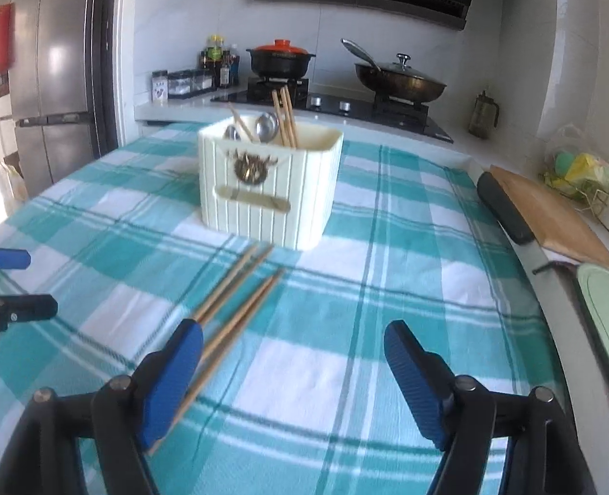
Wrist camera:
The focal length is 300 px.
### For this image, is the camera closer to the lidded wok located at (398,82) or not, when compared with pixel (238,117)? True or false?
False

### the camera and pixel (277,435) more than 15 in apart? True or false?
False

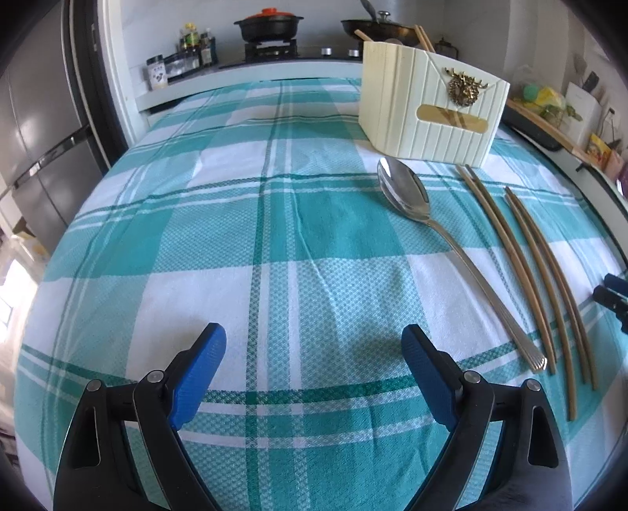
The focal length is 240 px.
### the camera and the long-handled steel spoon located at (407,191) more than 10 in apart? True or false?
False

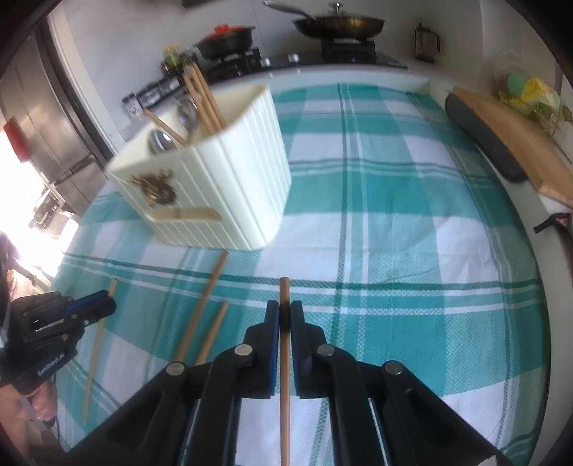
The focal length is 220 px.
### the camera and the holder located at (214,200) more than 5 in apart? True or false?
True

